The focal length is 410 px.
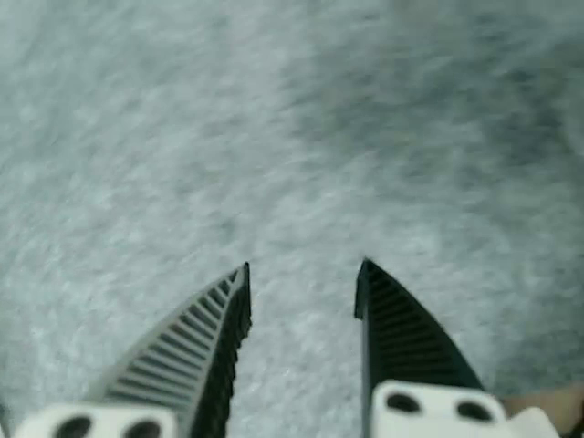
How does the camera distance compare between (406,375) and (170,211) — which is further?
(170,211)

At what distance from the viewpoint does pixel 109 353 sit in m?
0.21

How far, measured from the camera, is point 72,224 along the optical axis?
0.20m

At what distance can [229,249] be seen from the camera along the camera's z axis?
0.19 metres

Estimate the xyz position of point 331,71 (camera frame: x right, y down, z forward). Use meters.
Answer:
(0.019, -0.057, 0.166)

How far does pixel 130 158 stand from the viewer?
7.27 inches

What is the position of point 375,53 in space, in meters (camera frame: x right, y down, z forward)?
(0.036, -0.063, 0.162)

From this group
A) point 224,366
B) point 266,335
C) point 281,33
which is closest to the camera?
point 224,366

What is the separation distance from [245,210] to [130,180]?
5.4 cm

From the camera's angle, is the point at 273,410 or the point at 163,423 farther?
the point at 273,410

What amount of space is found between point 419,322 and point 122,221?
145mm

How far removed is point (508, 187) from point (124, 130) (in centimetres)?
16.4

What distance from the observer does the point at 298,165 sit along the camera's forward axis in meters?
0.18

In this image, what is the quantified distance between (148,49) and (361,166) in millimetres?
101

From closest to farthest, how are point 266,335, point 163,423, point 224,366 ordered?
point 163,423 < point 224,366 < point 266,335

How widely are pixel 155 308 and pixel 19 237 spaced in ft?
0.24

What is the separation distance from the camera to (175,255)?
7.72 inches

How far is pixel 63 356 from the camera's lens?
217mm

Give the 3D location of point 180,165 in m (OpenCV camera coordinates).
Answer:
(-0.046, -0.022, 0.184)

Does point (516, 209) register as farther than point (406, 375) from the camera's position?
Yes

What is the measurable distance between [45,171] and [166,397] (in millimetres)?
149

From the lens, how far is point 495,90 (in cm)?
16.5

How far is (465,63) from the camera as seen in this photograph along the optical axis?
161 millimetres
